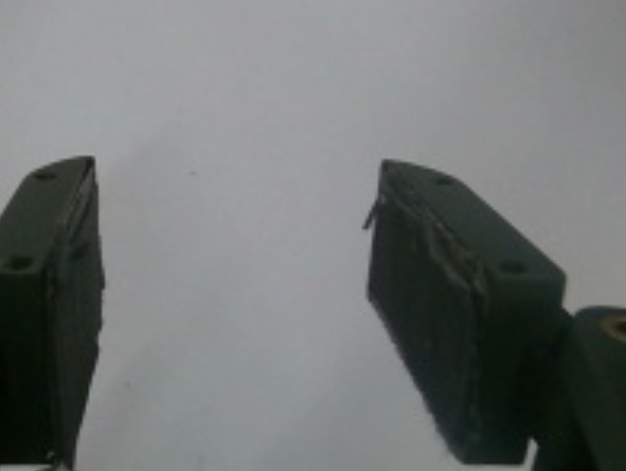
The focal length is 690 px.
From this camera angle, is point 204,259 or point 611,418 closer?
point 611,418

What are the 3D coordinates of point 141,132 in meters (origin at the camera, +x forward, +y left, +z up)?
(0.188, 0.048, 0.029)

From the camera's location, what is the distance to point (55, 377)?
7.8cm

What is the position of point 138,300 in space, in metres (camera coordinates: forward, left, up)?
(0.170, 0.044, -0.017)

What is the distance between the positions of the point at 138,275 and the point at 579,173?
5.75 inches

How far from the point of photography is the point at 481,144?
227mm

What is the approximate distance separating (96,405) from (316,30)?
134 mm

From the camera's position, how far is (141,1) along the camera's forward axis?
0.668 feet

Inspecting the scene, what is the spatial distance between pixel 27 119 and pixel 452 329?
135 mm

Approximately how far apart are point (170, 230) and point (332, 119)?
2.48 inches

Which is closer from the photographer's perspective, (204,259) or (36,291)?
(36,291)

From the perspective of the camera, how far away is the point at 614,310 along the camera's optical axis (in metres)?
0.084

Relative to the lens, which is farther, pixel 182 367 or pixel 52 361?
pixel 182 367

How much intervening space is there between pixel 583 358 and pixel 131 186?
131mm

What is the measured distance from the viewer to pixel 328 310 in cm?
18.8

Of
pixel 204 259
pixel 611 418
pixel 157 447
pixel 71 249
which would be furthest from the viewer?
pixel 204 259

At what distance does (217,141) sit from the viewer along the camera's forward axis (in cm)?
19.5

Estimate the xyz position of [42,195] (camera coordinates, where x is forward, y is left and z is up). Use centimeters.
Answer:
(9.3, 3.8, 0.6)

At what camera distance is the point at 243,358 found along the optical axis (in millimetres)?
175

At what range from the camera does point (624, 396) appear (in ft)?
0.230

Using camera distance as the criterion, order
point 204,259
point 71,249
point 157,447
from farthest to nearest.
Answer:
point 204,259 → point 157,447 → point 71,249

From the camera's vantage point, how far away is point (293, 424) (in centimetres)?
17.3

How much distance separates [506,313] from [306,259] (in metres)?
0.111
